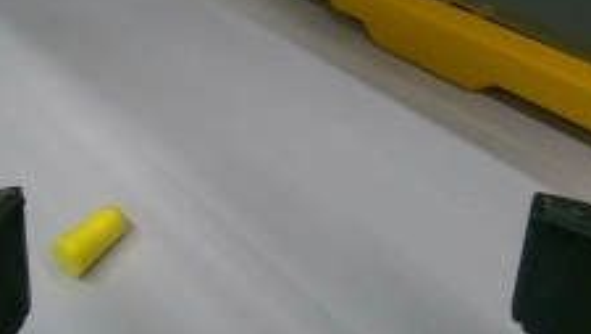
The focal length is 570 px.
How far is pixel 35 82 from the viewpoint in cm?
23.2

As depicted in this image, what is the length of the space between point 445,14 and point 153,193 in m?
0.141

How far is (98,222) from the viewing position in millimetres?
167

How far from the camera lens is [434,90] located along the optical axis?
0.811 ft

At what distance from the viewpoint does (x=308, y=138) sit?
0.720 feet

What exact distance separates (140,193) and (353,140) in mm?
82

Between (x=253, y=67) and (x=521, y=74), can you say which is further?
(x=253, y=67)

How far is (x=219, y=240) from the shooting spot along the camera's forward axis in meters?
0.180

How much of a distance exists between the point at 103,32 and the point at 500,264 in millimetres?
196

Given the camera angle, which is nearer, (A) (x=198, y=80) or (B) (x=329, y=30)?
(A) (x=198, y=80)

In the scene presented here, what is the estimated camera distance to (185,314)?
6.29 inches

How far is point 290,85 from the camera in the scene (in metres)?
0.242

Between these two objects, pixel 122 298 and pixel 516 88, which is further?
pixel 516 88

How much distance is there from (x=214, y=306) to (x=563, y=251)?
0.324ft

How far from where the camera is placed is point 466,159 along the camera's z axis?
0.714 ft

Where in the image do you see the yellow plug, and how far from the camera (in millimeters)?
(90, 240), 163 millimeters

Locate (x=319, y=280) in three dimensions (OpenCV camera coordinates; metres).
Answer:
(0.006, 0.034, 0.173)

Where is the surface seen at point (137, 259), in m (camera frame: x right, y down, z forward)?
(-0.049, 0.028, 0.171)
